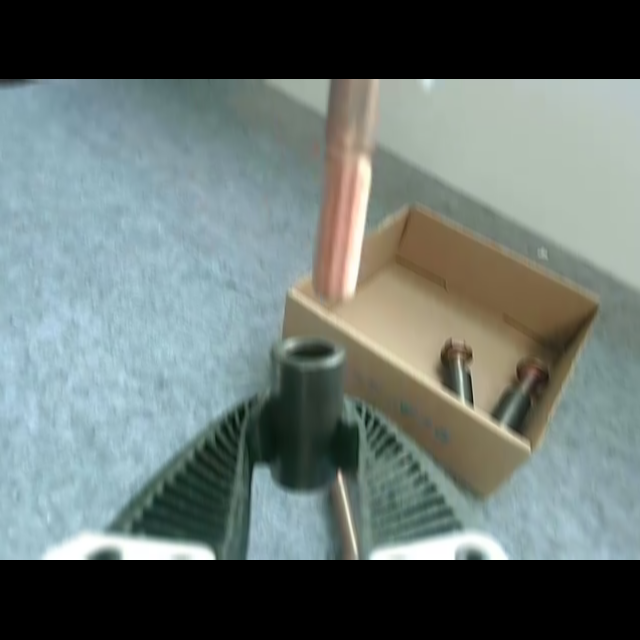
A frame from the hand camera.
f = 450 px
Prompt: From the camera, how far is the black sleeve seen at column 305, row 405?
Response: 107 millimetres

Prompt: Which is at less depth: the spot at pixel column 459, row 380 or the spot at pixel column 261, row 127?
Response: the spot at pixel column 459, row 380

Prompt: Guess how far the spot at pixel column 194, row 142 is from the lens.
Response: 496 millimetres

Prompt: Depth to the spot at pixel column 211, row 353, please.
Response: 290 millimetres

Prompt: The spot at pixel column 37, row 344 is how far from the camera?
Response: 278 millimetres

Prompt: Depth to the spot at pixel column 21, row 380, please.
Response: 258 millimetres

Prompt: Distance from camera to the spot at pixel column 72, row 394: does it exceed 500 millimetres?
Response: no

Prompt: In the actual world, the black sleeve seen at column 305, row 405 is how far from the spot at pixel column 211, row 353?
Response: 194 millimetres

